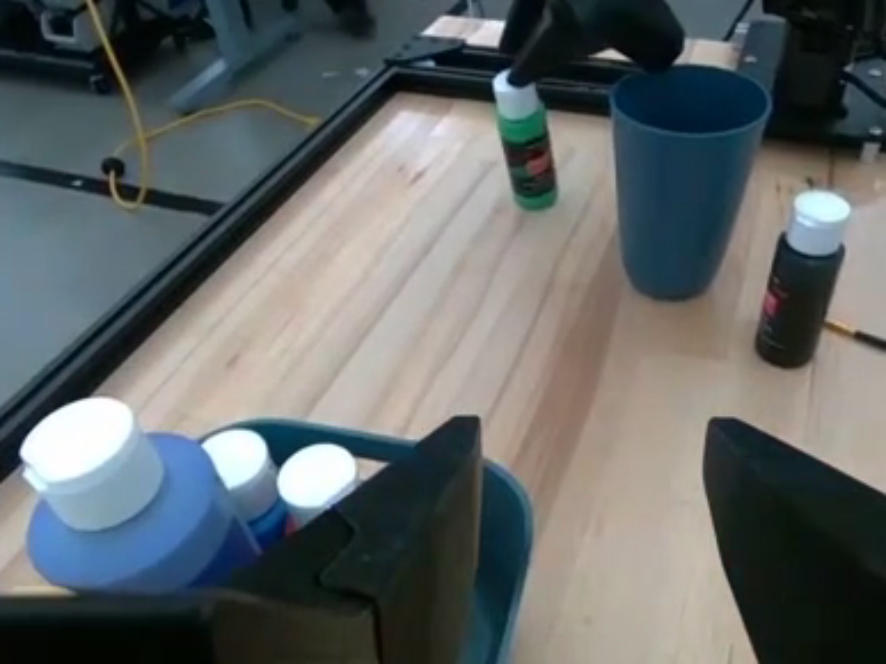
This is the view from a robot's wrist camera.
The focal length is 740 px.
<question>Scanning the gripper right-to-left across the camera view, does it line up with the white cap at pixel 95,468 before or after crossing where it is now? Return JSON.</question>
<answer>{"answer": "after"}</answer>
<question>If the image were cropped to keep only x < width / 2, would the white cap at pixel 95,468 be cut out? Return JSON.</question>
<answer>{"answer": "no"}</answer>
